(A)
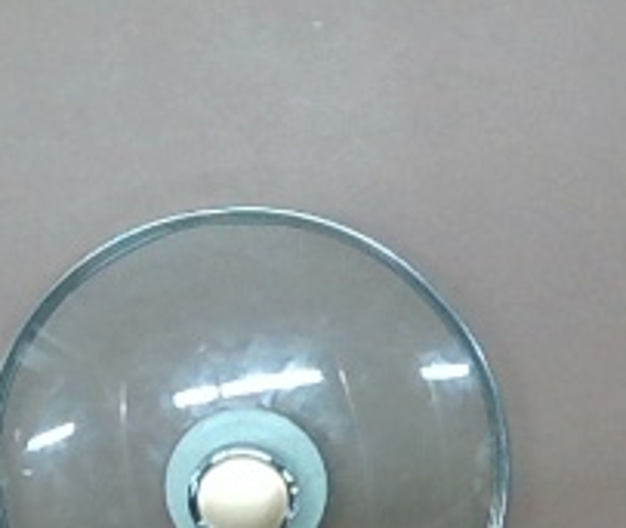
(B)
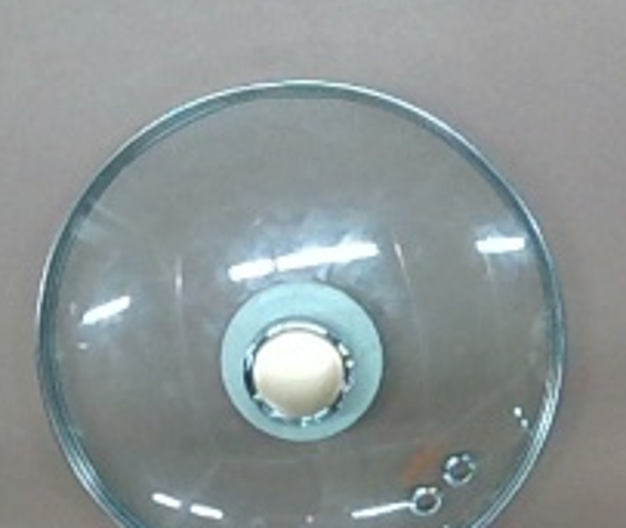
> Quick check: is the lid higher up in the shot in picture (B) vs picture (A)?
Yes.
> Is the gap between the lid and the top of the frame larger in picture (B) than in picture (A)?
No.
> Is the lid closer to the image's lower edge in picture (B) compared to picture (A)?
No.
